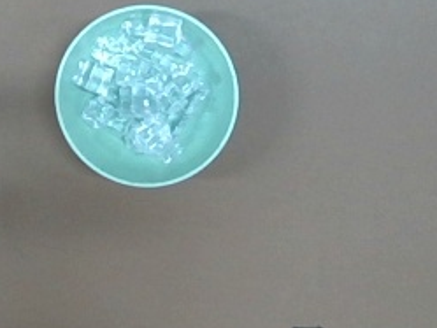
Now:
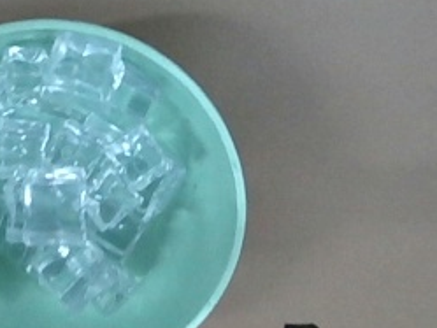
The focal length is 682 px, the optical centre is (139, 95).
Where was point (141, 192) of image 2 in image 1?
[187, 97]
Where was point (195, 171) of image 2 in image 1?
[215, 90]
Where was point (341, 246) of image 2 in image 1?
[292, 139]
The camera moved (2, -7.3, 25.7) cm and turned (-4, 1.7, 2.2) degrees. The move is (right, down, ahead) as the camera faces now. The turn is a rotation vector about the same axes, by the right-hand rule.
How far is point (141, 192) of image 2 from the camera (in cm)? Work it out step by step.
Match in image 1: (187, 97)
Lens distortion: small
Without the rotation = (187, 97) rotated by (4, -1.7, -2.2) degrees = (166, 48)
Parallax in y = 48 − 192 = -144 px
Pixels from centre = 48 − 95 = -47 px
Depth = (focal length × move down − pixels from centre × move ahead) ÷ parallax = (682 × (-7.3) − (-47) × 25.7) ÷ (-144) = (-4978.6 − (-1207.9)) ÷ (-144) = -3770.7 ÷ (-144) = 26.2 cm
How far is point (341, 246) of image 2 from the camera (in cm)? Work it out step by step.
Match in image 1: (292, 139)
Lens distortion: small
Without the rotation = (292, 139) rotated by (4, -1.7, -2.2) degrees = (271, 86)
Parallax in y = 86 − 246 = -160 px
Pixels from centre = 86 − 95 = -9 px
Depth = (focal length × move down − pixels from centre × move ahead) ÷ parallax = (682 × (-7.3) − (-9) × 25.7) ÷ (-160) = (-4978.6 − (-231.3)) ÷ (-160) = -4747.3 ÷ (-160) = 29.7 cm
